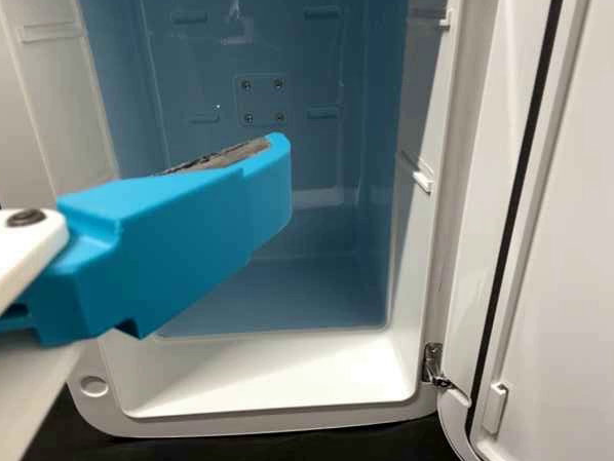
Kindly provide the distance between point 403,54 and the incubator door located at 581,244. Use a full sentence. Answer: The Euclidean distance from point 403,54 to the incubator door located at 581,244 measures 17.0 centimetres.
Which lies at the greater depth: point 336,167 or point 140,105? Use a full sentence. Answer: Between point 336,167 and point 140,105, the greater distance from the camera belongs to point 336,167.
Is the incubator door located at 581,244 nearer the camera than point 403,54 is? Answer: yes
From the camera, how far is point 304,343? Use a full sentence. Answer: From where the picture was taken, point 304,343 is about 37.7 centimetres away.
